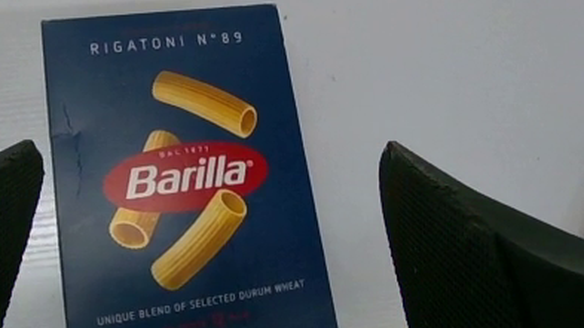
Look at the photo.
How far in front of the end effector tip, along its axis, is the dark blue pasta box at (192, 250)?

Along where the gripper points, the separation between its tips and the dark blue pasta box at (192, 250) is 0.042 m.

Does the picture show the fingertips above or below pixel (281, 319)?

The fingertips appear above pixel (281, 319) in the picture.

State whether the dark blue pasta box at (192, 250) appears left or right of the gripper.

The dark blue pasta box at (192, 250) is positioned to the gripper's left.

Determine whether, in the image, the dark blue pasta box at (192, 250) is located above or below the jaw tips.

The dark blue pasta box at (192, 250) appears below the jaw tips in the image.

